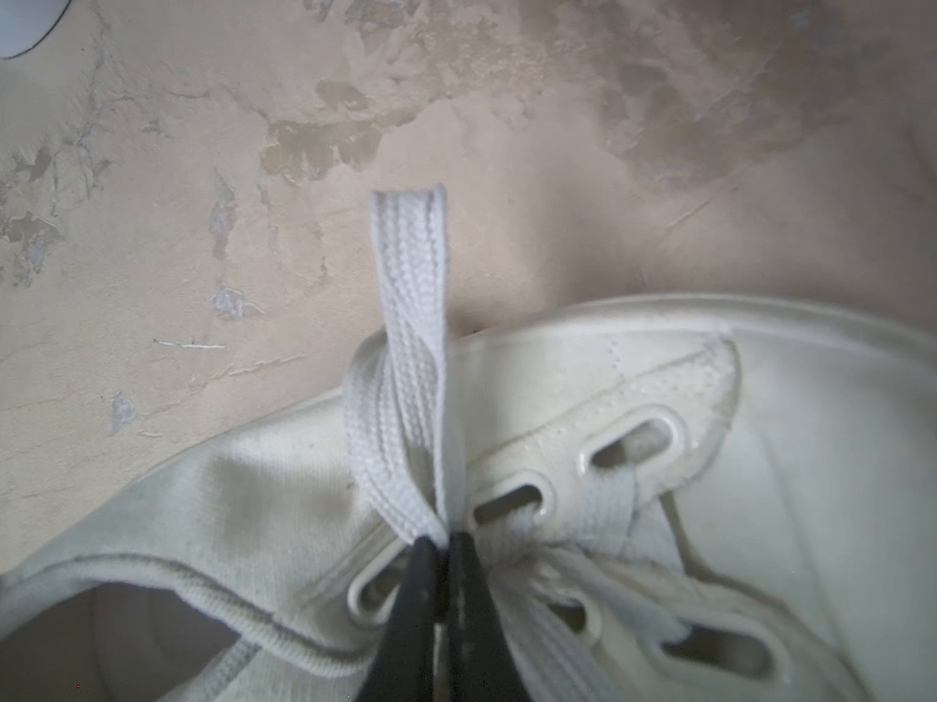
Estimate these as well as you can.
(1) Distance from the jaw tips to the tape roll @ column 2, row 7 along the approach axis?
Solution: About 22.8 cm.
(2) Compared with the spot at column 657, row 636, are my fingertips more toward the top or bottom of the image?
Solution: Top.
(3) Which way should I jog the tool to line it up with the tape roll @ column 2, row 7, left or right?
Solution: Left.
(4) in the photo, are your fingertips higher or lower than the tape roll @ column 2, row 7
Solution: Lower.
